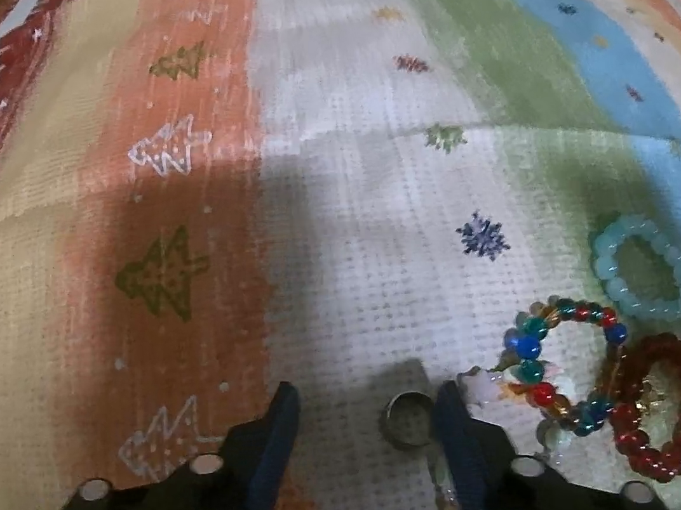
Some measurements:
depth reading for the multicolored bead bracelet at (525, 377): 13.2 cm
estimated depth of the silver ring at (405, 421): 13.1 cm
